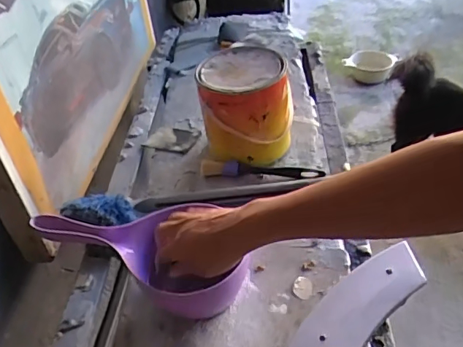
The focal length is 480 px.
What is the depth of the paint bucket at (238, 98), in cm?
86.2
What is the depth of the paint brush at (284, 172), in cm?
84.5
